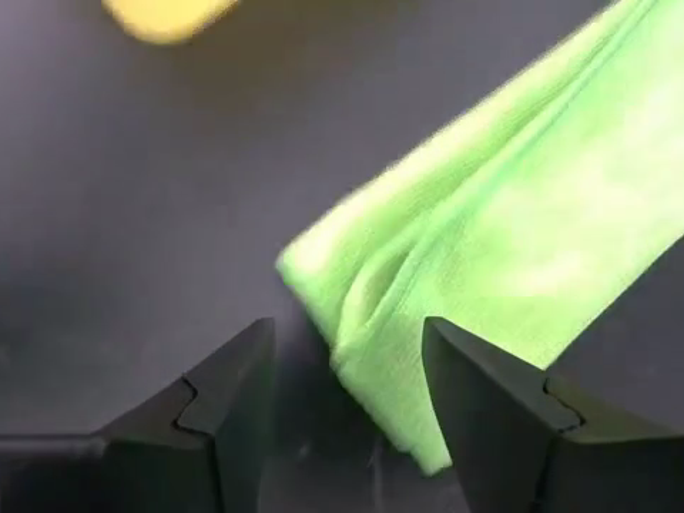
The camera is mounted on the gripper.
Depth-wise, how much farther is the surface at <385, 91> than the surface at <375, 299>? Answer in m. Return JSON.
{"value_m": 0.038}
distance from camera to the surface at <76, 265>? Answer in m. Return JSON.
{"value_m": 0.159}
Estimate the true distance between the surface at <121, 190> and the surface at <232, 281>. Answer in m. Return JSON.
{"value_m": 0.055}
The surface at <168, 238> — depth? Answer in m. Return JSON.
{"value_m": 0.162}
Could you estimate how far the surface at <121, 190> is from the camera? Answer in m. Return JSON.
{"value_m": 0.165}
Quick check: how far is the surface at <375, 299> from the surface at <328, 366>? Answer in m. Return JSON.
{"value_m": 0.032}
